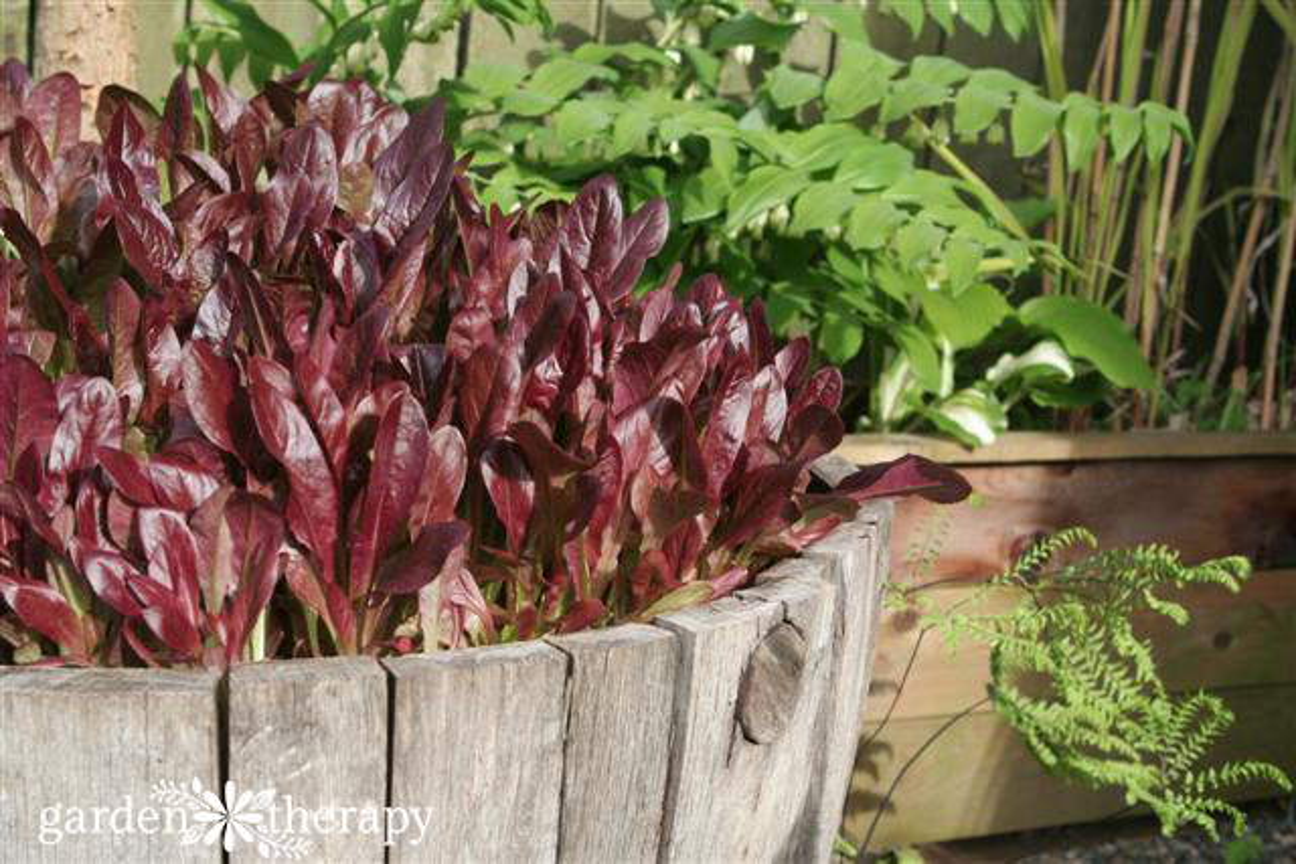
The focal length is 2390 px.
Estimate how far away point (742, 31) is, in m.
1.963
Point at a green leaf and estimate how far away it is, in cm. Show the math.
Pixel: (1092, 336)
Edge pixels: (1029, 300), (1155, 381)
Apparent span = √((1155 − 1029)² + (381 − 300)²) = 150 px
Actual span ≈ 12.5 cm
Distance from the camera = focal length × actual span ÷ apparent span = 2390 × 12.5 ÷ 150 = 199.2 cm
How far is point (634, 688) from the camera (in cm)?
123.0
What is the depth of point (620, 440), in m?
1.286
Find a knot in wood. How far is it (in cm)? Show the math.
Pixel: (772, 684)
Edge pixels: (754, 741), (788, 624)
Apparent span = √((788 − 754)² + (741 − 624)²) = 122 px
Actual span ≈ 6.5 cm
Distance from the camera = focal length × actual span ÷ apparent span = 2390 × 6.5 ÷ 122 = 127.3 cm
